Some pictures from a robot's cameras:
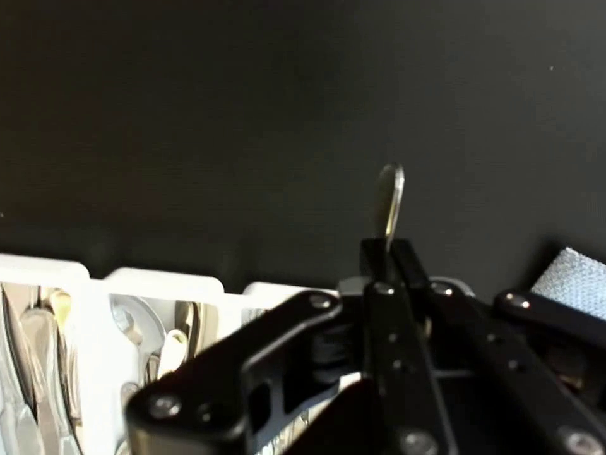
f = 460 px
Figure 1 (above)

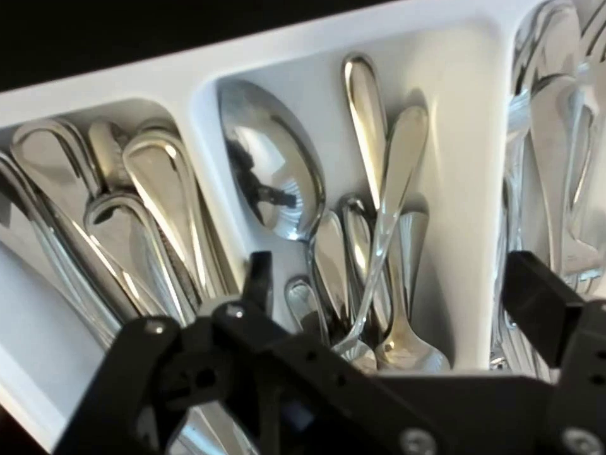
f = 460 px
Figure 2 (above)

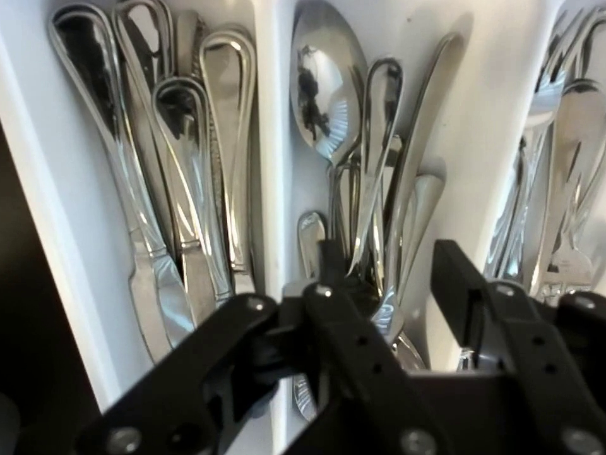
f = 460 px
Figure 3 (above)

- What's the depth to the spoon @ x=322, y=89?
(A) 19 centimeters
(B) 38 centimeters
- A
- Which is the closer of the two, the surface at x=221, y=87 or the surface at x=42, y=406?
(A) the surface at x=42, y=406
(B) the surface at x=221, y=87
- B
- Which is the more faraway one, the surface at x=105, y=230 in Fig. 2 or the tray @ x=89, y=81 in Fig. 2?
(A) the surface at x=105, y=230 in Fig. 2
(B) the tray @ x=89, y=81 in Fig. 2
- A
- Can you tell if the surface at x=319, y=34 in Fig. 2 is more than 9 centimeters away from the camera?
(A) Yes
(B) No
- A
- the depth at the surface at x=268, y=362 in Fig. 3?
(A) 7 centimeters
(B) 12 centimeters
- B
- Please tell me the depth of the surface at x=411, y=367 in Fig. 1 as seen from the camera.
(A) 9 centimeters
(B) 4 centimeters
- A
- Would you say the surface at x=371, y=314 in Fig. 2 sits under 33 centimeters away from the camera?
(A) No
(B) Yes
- B
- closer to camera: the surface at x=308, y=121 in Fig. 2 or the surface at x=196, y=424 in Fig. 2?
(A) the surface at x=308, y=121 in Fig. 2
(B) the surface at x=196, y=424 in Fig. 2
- A
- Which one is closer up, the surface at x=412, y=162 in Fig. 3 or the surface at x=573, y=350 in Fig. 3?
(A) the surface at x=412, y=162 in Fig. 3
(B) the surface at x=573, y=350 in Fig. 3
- B
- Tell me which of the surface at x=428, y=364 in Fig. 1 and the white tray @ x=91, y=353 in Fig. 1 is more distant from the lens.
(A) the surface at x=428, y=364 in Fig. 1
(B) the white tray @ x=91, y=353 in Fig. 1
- B
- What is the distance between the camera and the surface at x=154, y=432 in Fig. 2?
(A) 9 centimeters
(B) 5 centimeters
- A
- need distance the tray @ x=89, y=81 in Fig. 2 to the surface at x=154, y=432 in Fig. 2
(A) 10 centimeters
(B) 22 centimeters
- A
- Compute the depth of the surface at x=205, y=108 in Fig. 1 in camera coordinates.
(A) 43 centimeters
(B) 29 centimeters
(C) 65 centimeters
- B
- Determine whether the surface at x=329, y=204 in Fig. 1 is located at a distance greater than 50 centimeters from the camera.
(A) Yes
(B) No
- B
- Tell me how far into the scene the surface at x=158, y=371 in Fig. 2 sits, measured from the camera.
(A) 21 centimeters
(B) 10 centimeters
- B
